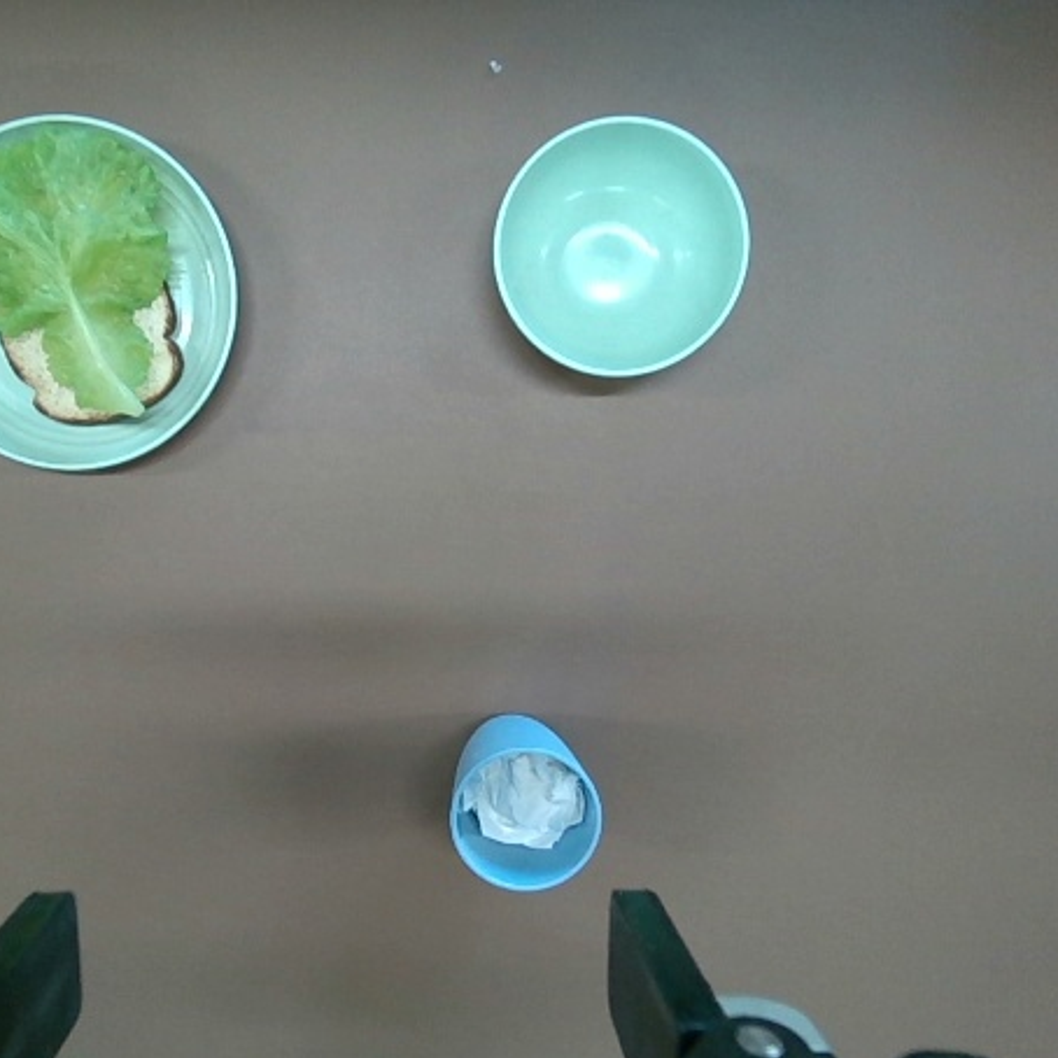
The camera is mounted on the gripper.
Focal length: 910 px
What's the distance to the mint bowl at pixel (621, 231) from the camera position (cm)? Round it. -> About 51 centimetres.
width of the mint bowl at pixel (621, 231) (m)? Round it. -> Around 0.14 metres, I'd say.
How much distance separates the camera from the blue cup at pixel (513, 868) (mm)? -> Roughly 489 millimetres from the viewpoint.
